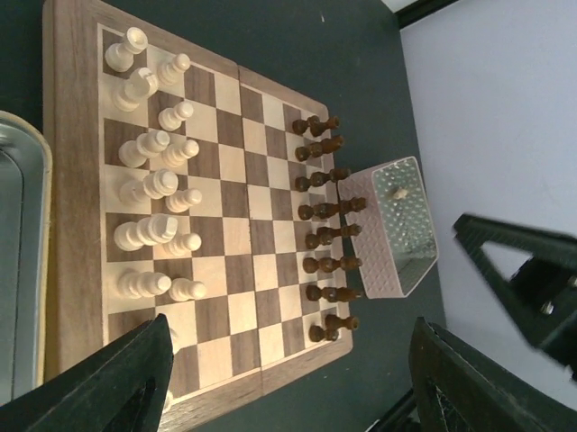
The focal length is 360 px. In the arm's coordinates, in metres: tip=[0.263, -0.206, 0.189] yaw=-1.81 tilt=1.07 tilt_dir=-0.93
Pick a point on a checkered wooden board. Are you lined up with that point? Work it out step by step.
Checkered wooden board: at (245, 330)
Where the gripper would land if lowered straight down: (80, 329)
Error right in the image ≈ 0.123 m
Error up in the image ≈ -0.001 m
Image right, in the arm's axes = (cos(yaw), sin(yaw)) = (cos(-1.81), sin(-1.81)) = (-0.237, -0.972)
Image up, in the arm's axes = (-sin(yaw), cos(yaw)) = (0.972, -0.237)
Move = error right × image right + error up × image up = 0.123 × (-0.237, -0.972) + (-0.001) × (0.972, -0.237) = (-0.030, -0.119) m
Target = tip + move = (0.263, -0.206) + (-0.030, -0.119) = (0.233, -0.325) m
Distance to move = √((-0.030)² + (-0.119)²) = 0.123 m
Lined up (within 0.02 m)? 0.123 ≥ 0.02, so no
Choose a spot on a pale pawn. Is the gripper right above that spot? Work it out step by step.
Pale pawn: at (119, 56)
Where the gripper would land if lowered straight down: (80, 329)
Error right in the image ≈ -0.011 m (as if seen from straight overhead; perspective puts the point's pixel right of the landing spot)
Error up in the image ≈ 0.166 m
Image right, in the arm's axes = (cos(yaw), sin(yaw)) = (cos(-1.81), sin(-1.81)) = (-0.237, -0.972)
Image up, in the arm's axes = (-sin(yaw), cos(yaw)) = (0.972, -0.237)
Move = error right × image right + error up × image up = -0.011 × (-0.237, -0.972) + 0.166 × (0.972, -0.237) = (0.164, -0.029) m
Target = tip + move = (0.263, -0.206) + (0.164, -0.029) = (0.427, -0.235) m
Distance to move = √(0.164² + (-0.029)²) = 0.167 m
Lined up (within 0.02 m)? 0.167 ≥ 0.02, so no
